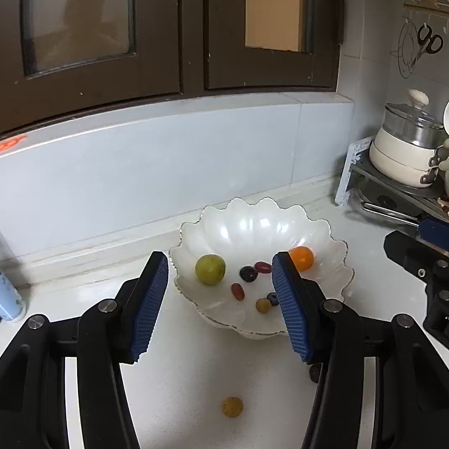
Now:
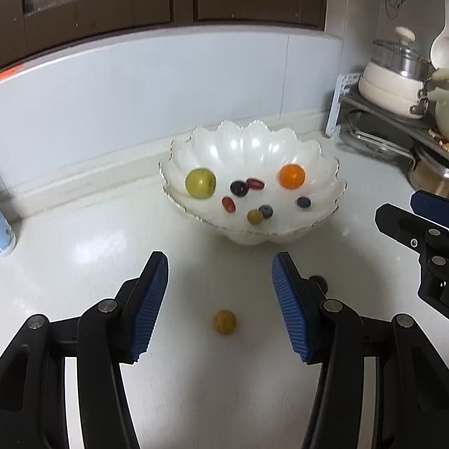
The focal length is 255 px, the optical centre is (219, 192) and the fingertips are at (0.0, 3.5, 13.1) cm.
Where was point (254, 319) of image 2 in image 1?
[260, 404]
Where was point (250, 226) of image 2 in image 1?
[258, 315]
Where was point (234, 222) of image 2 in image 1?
[242, 311]
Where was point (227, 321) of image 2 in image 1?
[235, 408]
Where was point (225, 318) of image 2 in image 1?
[233, 406]
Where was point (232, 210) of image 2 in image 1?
[241, 298]
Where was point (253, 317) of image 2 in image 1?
[260, 402]
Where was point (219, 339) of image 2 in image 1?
[227, 419]
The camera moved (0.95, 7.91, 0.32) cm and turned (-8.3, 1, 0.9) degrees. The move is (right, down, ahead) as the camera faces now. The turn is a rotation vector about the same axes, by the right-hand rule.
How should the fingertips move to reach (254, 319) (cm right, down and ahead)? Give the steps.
In image 1: (260, 404)
Lens distortion: too large to triangulate
Depth ≈ 26.7 cm
Right of the camera ≈ 4.1 cm
Down from the camera ≈ 14.7 cm
From the fingertips = (right, down, depth) - fingertips = (4.1, 14.7, 26.7) - (0.0, 3.5, 13.1) = (4.1, 11.2, 13.6) cm
Between the fingers? no
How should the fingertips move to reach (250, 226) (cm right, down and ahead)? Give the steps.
In image 1: (258, 315)
Lens distortion: too large to triangulate
Depth ≈ 36.2 cm
Right of the camera = (x - centre x) · depth / focal length = (250 - 219) · 36.2 / 255 = 4.4 cm
Down from the camera = (y - centre y) · depth / focal length = (226 - 192) · 36.2 / 255 = 4.8 cm
From the fingertips = (right, down, depth) - fingertips = (4.4, 4.8, 36.2) - (0.0, 3.5, 13.1) = (4.4, 1.3, 23.1) cm
Between the fingers? no
